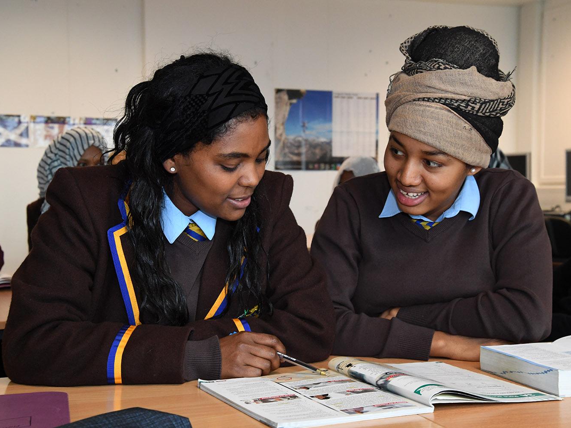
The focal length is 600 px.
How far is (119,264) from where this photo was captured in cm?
132

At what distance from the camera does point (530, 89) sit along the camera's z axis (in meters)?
6.51

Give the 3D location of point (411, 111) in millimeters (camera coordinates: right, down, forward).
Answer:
(304, -245, 1444)

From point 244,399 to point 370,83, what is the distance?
560 centimetres

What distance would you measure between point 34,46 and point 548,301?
493 centimetres

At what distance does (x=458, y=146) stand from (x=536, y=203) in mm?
303

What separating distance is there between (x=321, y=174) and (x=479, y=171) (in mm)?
4485

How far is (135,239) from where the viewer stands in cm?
132

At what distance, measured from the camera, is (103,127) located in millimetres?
5457

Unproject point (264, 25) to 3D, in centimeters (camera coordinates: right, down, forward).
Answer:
(-20, -181, 575)

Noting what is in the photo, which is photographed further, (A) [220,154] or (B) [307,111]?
(B) [307,111]

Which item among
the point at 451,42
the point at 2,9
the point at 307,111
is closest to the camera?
the point at 451,42

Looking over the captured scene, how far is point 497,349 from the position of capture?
1.18m

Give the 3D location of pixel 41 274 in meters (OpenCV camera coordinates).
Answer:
(-0.49, 0.12, 1.21)

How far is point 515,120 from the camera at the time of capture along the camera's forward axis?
22.3ft

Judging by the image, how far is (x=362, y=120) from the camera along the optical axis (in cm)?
624

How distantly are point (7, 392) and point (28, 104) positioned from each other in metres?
4.58

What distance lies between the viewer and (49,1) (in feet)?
17.0

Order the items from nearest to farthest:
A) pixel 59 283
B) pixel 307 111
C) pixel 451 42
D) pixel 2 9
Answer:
pixel 59 283 → pixel 451 42 → pixel 2 9 → pixel 307 111

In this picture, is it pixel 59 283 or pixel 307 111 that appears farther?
pixel 307 111

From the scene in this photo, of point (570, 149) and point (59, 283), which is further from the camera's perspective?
point (570, 149)

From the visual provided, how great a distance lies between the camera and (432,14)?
6.40 metres

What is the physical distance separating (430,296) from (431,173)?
32 centimetres
